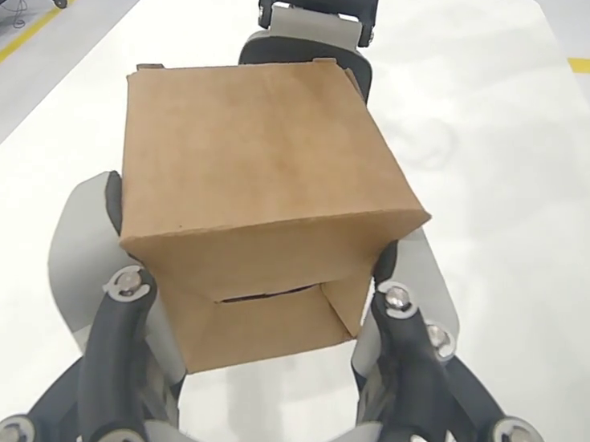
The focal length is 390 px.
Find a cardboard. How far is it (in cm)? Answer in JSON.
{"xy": [266, 193], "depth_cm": 10.0}
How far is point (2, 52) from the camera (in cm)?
198.9
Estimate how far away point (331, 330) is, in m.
0.153
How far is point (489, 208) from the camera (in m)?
0.305
